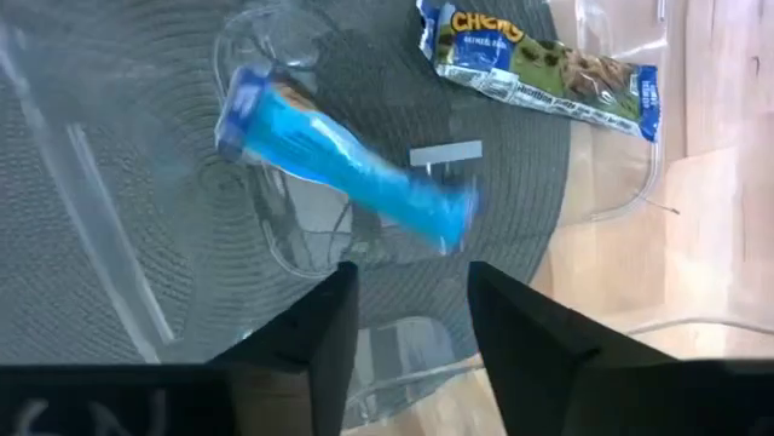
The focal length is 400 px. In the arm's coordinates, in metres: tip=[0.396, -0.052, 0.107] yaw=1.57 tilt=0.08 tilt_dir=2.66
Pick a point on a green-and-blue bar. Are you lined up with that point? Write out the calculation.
Green-and-blue bar: at (544, 67)
Where the gripper would land: (396, 186)
Offset right in the picture ≈ 0.068 m
Offset up in the picture ≈ 0.062 m
Picture right, in the arm's axes = (cos(yaw), sin(yaw)) = (cos(1.57), sin(1.57)) = (0.001, 1.000)
Picture up, in the arm's axes = (-sin(yaw), cos(yaw)) = (-1.000, 0.001)
Move = offset right × picture right + offset up × picture up = 0.068 × (0.001, 1.000) + 0.062 × (-1.000, 0.001) = (-0.062, 0.068) m
New position = tip + move = (0.396, -0.052) + (-0.062, 0.068) = (0.334, 0.016) m
Length of the move = √((-0.062)² + 0.068²) = 0.092 m
Lined up (within 0.02 m)? 0.092 ≥ 0.02, so no
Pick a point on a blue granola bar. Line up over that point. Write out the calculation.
Blue granola bar: at (346, 164)
Where the gripper would land: (396, 186)
Offset right in the picture ≈ -0.027 m
Offset up in the picture ≈ 0.017 m
Picture right, in the arm's axes = (cos(yaw), sin(yaw)) = (cos(1.57), sin(1.57)) = (0.001, 1.000)
Picture up, in the arm's axes = (-sin(yaw), cos(yaw)) = (-1.000, 0.001)
Move = offset right × picture right + offset up × picture up = -0.027 × (0.001, 1.000) + 0.017 × (-1.000, 0.001) = (-0.017, -0.027) m
New position = tip + move = (0.396, -0.052) + (-0.017, -0.027) = (0.379, -0.079) m
Length of the move = √((-0.017)² + (-0.027)²) = 0.032 m
Lined up to begin with (within 0.02 m)? 0.032 ≥ 0.02, so no
